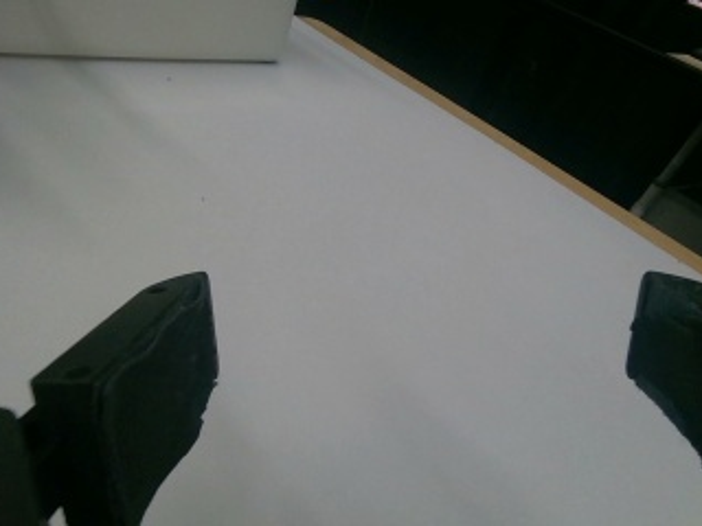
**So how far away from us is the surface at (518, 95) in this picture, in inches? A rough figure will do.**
60 inches

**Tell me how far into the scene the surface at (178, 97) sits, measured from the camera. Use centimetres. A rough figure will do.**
35 centimetres

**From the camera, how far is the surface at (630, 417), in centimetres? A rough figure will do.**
23 centimetres

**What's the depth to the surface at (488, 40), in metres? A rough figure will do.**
1.47 metres

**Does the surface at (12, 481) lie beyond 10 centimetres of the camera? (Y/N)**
N

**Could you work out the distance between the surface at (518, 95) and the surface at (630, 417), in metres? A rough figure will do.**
1.50 metres

